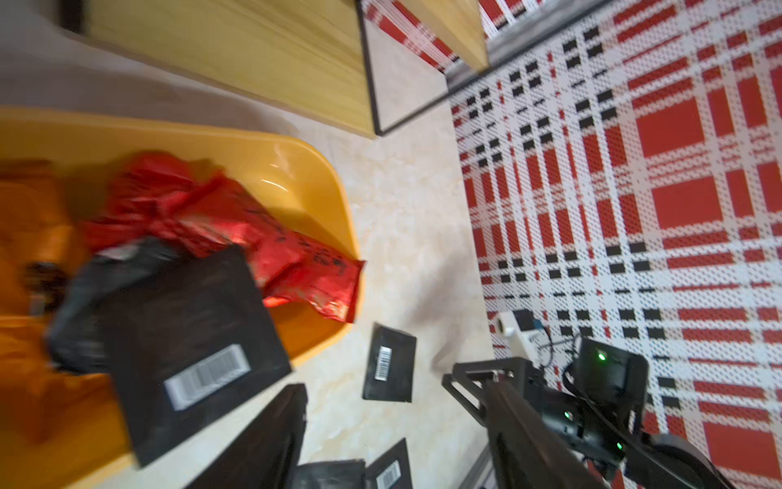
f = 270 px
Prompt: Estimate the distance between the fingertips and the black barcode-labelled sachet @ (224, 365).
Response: Close to 5.3in.

